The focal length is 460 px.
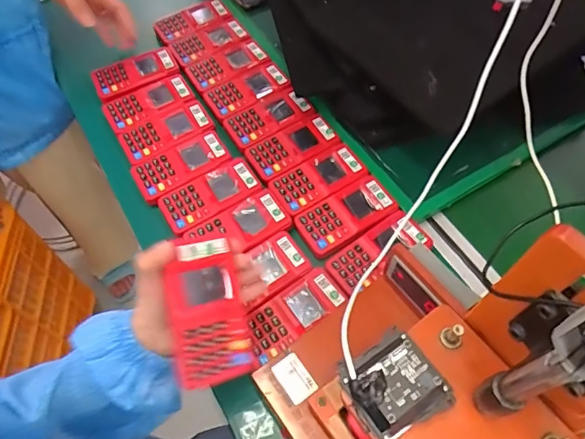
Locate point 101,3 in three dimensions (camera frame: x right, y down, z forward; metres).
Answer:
(-0.240, -0.273, 0.577)

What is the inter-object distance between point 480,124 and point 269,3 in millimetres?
411

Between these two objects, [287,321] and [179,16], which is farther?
[179,16]

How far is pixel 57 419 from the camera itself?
0.40 m

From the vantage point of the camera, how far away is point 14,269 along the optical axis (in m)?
0.69

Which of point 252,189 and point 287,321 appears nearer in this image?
point 287,321

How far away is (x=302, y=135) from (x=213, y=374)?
13.45 inches

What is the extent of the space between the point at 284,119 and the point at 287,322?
0.28 m

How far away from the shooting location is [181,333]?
1.229 ft

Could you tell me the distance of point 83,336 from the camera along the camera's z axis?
409mm

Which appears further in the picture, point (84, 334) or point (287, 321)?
point (287, 321)

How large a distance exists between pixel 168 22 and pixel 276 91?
0.23 meters

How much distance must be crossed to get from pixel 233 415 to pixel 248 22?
0.61m

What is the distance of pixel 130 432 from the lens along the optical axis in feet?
1.50

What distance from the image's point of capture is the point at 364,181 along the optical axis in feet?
1.88

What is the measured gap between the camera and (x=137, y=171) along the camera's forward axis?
591 millimetres

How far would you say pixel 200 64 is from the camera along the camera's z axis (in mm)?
672

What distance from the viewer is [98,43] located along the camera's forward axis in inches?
24.48

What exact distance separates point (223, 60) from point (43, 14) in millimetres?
254

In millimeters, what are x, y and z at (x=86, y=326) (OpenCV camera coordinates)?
(-184, 95, 417)

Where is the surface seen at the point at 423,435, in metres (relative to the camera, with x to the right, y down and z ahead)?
(0.087, 0.144, 0.307)

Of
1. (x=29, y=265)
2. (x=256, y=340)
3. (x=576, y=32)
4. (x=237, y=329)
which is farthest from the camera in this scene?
(x=29, y=265)

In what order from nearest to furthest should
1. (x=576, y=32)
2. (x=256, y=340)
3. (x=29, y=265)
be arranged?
1. (x=256, y=340)
2. (x=576, y=32)
3. (x=29, y=265)
